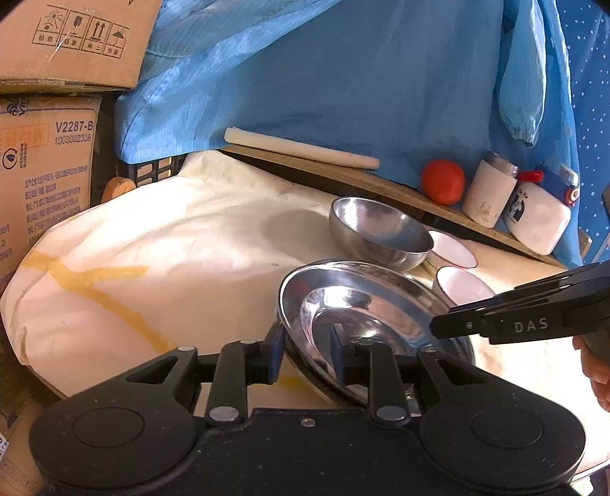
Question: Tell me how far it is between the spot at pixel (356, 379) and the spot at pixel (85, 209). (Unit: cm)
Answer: 29.7 centimeters.

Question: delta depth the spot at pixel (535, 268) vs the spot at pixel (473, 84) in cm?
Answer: 7.9 centimeters.

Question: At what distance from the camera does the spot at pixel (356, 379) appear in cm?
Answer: 10.0 centimeters.

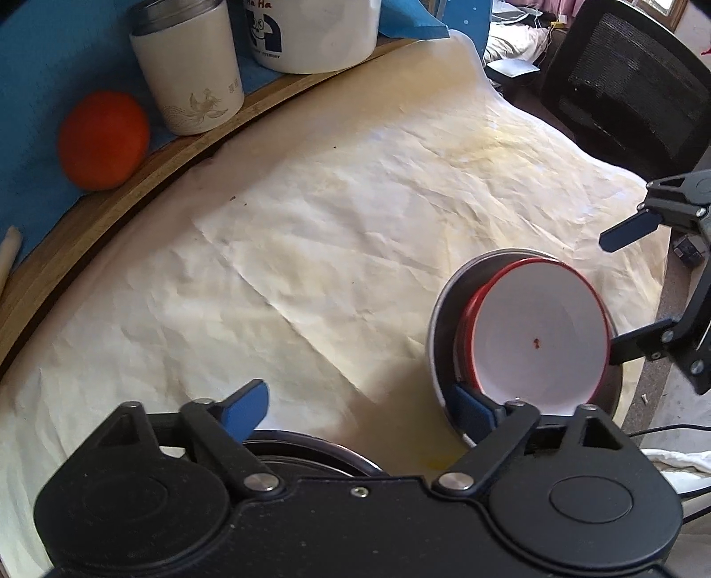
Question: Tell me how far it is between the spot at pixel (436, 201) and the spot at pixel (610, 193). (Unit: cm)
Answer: 19.9 centimeters.

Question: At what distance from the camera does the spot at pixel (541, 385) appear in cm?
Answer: 14.6 centimeters.

